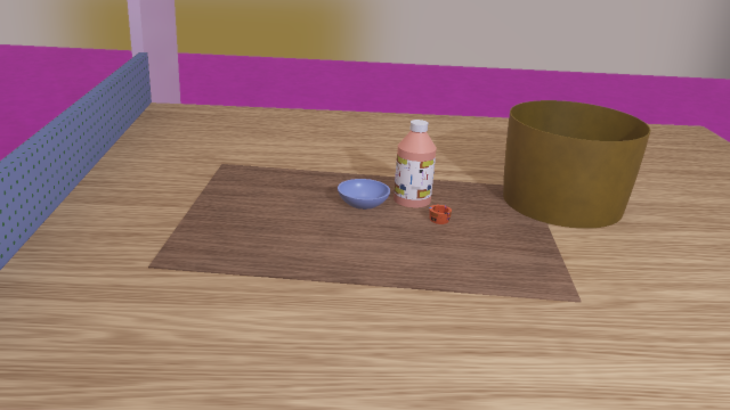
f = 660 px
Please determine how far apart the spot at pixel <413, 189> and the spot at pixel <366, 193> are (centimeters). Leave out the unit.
9.3
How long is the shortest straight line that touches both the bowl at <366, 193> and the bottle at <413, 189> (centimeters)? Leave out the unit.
1.2
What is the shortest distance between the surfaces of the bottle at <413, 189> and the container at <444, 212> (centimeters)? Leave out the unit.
3.7
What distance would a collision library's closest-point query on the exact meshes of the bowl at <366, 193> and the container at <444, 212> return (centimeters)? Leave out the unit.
7.6
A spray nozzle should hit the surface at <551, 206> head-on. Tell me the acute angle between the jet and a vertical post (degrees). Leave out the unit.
85
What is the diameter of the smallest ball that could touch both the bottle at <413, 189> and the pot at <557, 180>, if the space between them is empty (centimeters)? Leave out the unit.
13.1
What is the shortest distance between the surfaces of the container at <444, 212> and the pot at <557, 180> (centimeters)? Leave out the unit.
13.1
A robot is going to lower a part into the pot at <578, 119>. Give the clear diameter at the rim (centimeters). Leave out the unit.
23.4
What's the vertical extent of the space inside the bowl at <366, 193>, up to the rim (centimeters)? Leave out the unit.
2.5
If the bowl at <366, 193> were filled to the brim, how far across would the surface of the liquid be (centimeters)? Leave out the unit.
8.6
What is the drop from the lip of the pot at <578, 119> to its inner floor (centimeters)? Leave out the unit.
15.6
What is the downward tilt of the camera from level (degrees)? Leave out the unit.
25
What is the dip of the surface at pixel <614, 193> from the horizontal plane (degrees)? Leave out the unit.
85
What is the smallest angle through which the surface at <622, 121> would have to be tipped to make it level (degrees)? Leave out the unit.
89
